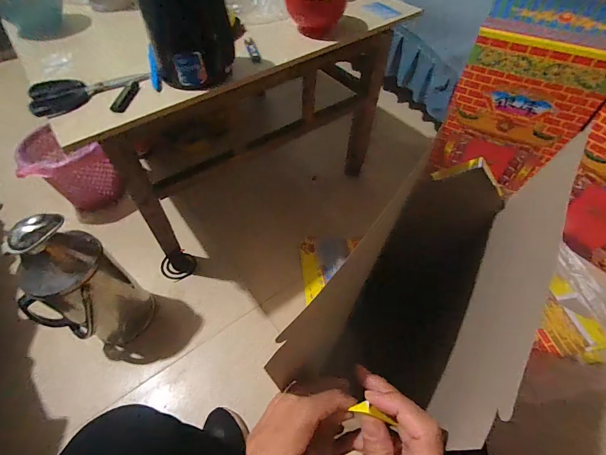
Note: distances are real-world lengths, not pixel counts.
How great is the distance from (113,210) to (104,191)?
0.072m

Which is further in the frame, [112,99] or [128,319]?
[128,319]

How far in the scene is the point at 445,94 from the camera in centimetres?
114.0

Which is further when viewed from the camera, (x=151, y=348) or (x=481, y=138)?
(x=481, y=138)

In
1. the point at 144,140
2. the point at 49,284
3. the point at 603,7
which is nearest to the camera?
the point at 49,284

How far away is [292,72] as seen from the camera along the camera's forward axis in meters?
0.708

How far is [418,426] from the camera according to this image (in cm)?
21.9

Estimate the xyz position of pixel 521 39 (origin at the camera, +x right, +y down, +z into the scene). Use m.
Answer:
(0.503, -0.433, 0.725)

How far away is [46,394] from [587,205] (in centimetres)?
146.2

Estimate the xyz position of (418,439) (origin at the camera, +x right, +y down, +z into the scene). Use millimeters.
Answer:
(79, 146, 217)

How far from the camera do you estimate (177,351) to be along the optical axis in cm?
81.2

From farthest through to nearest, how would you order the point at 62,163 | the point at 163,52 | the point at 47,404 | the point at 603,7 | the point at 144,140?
the point at 144,140 > the point at 62,163 > the point at 47,404 > the point at 603,7 > the point at 163,52

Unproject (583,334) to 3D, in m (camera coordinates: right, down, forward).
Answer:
(0.719, 0.274, 0.809)

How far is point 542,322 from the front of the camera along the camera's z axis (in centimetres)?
83.9

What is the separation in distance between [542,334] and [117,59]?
1.292 meters

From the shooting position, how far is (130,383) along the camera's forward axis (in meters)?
0.768

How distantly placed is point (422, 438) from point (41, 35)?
0.988 meters

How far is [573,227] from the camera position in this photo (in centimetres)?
92.5

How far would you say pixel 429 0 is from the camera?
1048 mm

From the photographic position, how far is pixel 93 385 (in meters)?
0.767

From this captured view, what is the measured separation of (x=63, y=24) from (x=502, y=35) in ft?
3.268

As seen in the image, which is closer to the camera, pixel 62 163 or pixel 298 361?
pixel 298 361

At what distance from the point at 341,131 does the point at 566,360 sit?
868 millimetres
